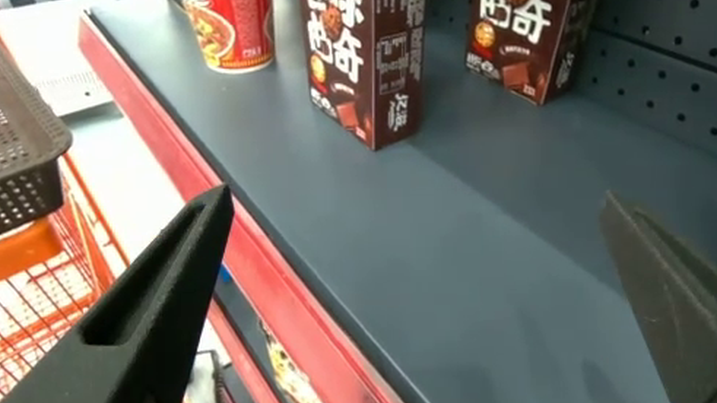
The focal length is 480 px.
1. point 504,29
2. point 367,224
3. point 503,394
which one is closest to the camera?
point 503,394

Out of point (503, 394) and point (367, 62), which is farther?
point (367, 62)

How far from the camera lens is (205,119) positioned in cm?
35.6

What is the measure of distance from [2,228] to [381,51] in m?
0.398

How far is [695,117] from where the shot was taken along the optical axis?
33.6 centimetres

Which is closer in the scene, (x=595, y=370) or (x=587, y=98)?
(x=595, y=370)

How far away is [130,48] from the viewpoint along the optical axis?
1.457ft

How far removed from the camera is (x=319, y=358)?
0.251 meters

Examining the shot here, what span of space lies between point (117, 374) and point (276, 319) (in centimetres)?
21.3

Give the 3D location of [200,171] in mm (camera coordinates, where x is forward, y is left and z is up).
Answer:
(320, 103, 19)

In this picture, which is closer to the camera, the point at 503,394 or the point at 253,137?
the point at 503,394

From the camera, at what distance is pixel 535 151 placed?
324 millimetres

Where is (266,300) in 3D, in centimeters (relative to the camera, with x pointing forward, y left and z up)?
(28.5, 5.4, -5.9)

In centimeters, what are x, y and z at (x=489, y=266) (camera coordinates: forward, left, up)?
(24.8, -6.9, -3.4)

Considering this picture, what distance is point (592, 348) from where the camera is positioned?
210 millimetres

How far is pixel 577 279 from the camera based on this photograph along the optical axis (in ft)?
0.781

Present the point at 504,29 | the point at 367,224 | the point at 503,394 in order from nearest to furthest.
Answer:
the point at 503,394
the point at 367,224
the point at 504,29

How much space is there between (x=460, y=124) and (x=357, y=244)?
0.144 m

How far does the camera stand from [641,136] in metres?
0.325

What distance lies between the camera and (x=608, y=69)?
1.240 ft

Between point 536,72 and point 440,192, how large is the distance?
155 mm

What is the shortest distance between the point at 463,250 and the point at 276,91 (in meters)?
0.213

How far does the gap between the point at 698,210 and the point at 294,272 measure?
0.804 ft
